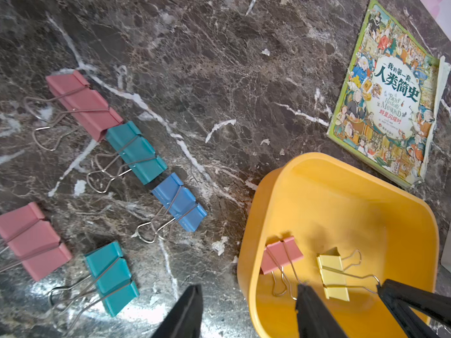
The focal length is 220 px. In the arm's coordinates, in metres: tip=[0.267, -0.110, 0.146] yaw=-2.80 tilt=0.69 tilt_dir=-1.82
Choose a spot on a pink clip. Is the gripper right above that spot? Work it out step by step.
Pink clip: at (277, 249)
Where the gripper would land: (192, 240)
Error right in the image ≈ 0.089 m
Error up in the image ≈ -0.013 m
Image right, in the arm's axes = (cos(yaw), sin(yaw)) = (cos(-2.80), sin(-2.80)) = (-0.942, -0.335)
Image up, in the arm's axes = (-sin(yaw), cos(yaw)) = (0.335, -0.942)
Move = error right × image right + error up × image up = 0.089 × (-0.942, -0.335) + (-0.013) × (0.335, -0.942) = (-0.088, -0.018) m
Target = tip + move = (0.267, -0.110) + (-0.088, -0.018) = (0.179, -0.128) m
Distance to move = √((-0.088)² + (-0.018)²) = 0.090 m
Lined up (within 0.02 m)? 0.090 ≥ 0.02, so no
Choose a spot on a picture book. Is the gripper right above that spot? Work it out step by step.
Picture book: at (382, 124)
Where the gripper would land: (192, 240)
Error right in the image ≈ 0.274 m
Error up in the image ≈ 0.139 m
Image right, in the arm's axes = (cos(yaw), sin(yaw)) = (cos(-2.80), sin(-2.80)) = (-0.942, -0.335)
Image up, in the arm's axes = (-sin(yaw), cos(yaw)) = (0.335, -0.942)
Move = error right × image right + error up × image up = 0.274 × (-0.942, -0.335) + 0.139 × (0.335, -0.942) = (-0.212, -0.223) m
Target = tip + move = (0.267, -0.110) + (-0.212, -0.223) = (0.055, -0.333) m
Distance to move = √((-0.212)² + (-0.223)²) = 0.308 m
Lined up (within 0.02 m)? 0.308 ≥ 0.02, so no
